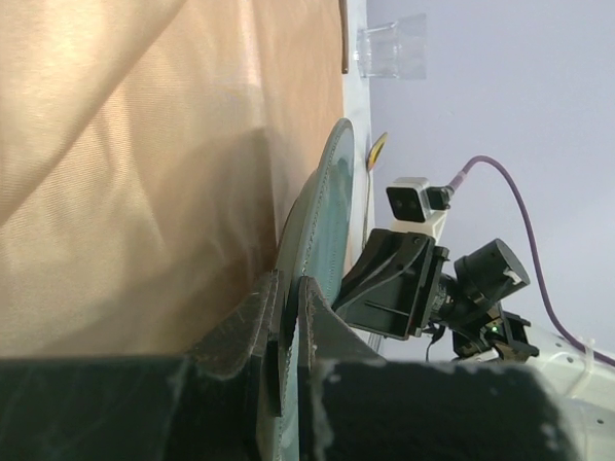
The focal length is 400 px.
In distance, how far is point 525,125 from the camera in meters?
0.681

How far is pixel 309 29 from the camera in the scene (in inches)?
13.05

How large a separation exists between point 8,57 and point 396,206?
0.367 m

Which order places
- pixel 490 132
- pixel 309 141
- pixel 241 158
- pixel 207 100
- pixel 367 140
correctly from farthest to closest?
1. pixel 490 132
2. pixel 367 140
3. pixel 309 141
4. pixel 241 158
5. pixel 207 100

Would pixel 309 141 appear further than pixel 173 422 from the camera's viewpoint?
Yes

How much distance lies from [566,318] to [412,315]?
1.850ft

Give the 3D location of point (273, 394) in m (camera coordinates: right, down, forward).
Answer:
(-0.007, 0.031, 0.075)

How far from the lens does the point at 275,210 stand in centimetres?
26.2

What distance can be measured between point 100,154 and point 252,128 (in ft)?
0.372

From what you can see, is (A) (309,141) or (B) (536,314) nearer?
(A) (309,141)

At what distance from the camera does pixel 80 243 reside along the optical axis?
0.394 feet

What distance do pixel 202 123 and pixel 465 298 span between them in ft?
1.102

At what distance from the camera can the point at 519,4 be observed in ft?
2.086

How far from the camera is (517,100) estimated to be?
67.4 cm

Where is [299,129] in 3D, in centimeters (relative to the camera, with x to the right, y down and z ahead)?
(-0.6, -7.8, 30.9)

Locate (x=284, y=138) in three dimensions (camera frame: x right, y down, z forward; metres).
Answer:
(-0.016, -0.063, 0.277)

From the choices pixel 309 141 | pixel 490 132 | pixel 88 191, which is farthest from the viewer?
pixel 490 132

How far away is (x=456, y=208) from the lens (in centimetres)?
75.2

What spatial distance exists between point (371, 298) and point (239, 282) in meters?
0.169

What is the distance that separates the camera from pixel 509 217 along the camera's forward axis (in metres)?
0.729

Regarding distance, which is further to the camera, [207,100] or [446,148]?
[446,148]

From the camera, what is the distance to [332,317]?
0.097 meters
